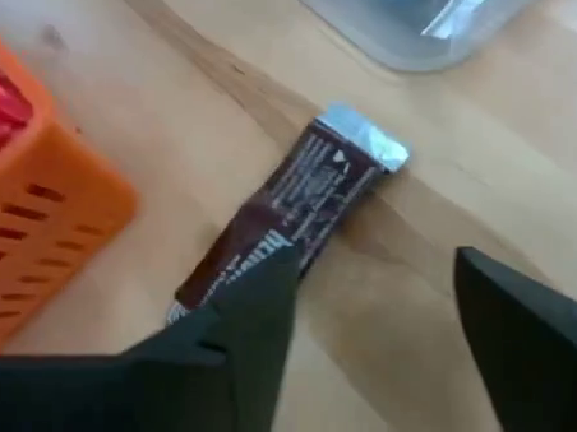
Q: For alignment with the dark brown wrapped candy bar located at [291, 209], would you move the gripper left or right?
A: left
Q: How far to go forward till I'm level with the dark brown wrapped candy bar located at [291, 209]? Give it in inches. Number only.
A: 1.0
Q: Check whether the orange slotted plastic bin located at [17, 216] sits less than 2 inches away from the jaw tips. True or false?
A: false
